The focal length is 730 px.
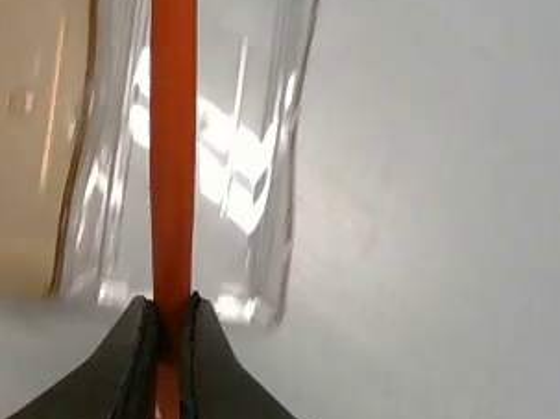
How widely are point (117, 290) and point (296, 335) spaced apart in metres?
0.083

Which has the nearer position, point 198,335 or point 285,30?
point 198,335

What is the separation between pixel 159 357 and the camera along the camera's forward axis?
13.3 centimetres

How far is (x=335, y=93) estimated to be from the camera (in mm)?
336

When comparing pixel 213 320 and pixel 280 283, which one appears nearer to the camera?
pixel 213 320

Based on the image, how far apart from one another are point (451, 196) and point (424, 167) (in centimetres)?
1.9

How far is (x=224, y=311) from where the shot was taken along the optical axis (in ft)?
1.066

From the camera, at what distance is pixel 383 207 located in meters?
0.336

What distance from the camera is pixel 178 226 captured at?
13.6 centimetres

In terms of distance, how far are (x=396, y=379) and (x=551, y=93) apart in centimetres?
15.0

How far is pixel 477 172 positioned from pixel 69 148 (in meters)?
0.186

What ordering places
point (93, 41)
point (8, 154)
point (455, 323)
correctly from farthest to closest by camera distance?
point (455, 323) > point (8, 154) > point (93, 41)

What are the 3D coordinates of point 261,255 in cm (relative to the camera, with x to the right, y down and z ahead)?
(-0.9, 2.1, 32.7)

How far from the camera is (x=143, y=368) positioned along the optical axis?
0.345 ft

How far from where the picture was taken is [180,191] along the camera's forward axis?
0.438 feet

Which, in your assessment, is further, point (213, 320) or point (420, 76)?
point (420, 76)

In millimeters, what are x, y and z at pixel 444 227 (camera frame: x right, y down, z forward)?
(74, 9, 339)

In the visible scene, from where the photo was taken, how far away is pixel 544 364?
1.118ft

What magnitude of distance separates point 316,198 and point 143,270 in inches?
3.34

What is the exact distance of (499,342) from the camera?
1.112ft

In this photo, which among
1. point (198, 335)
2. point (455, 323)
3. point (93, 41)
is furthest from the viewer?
point (455, 323)

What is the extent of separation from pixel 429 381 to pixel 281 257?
0.088m

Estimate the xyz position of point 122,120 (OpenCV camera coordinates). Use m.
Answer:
(-0.071, -0.040, 0.322)
